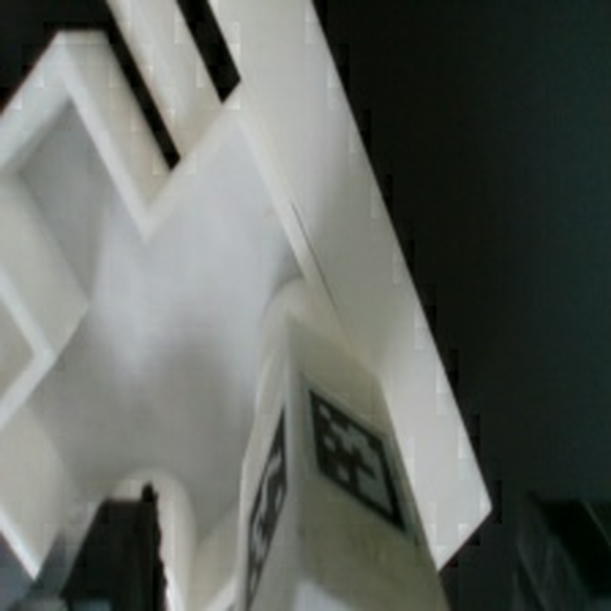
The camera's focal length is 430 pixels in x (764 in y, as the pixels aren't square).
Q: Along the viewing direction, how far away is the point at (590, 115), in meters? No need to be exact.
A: 0.15 m.
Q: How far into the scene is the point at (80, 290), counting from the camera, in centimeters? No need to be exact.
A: 14 cm.
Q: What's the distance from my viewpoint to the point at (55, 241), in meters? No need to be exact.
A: 0.14 m.
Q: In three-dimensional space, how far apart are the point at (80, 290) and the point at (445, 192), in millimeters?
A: 124 mm.
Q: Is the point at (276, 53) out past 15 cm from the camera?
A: Nope.
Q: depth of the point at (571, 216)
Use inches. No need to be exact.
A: 6 in.
